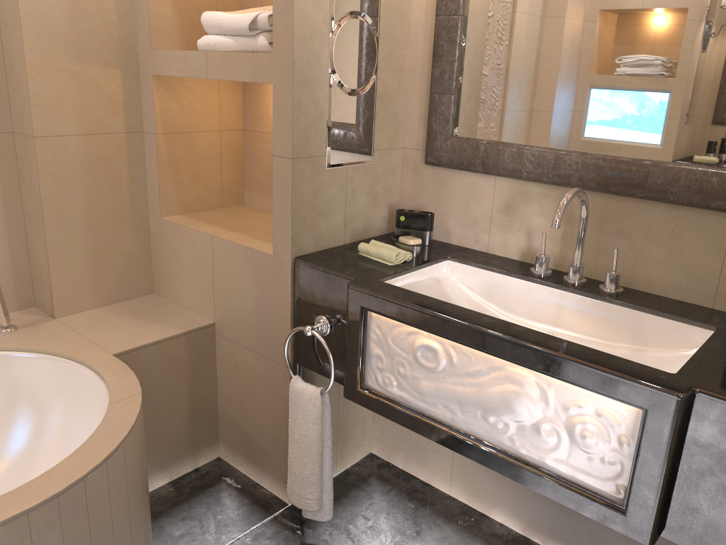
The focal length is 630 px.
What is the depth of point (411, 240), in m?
1.89
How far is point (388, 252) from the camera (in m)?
1.83
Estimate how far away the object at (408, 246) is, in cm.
192.5
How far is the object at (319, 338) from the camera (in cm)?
178.2
